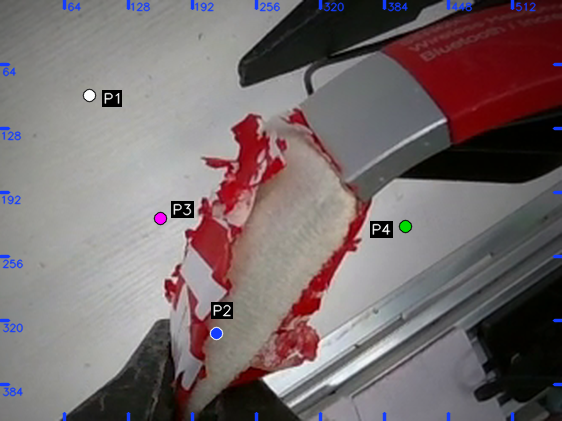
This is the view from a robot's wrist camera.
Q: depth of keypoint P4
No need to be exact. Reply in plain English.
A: I'd say 17 inches.
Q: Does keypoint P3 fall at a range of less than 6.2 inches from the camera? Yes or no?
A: no
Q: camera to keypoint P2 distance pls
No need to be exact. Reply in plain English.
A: 4 inches or so.
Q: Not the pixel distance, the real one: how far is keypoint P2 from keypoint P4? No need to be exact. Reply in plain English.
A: Estimated: 14 inches.
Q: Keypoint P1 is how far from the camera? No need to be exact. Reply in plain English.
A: I'd estimate 14 inches.
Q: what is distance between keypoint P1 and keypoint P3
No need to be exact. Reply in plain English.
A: Around 3 inches.
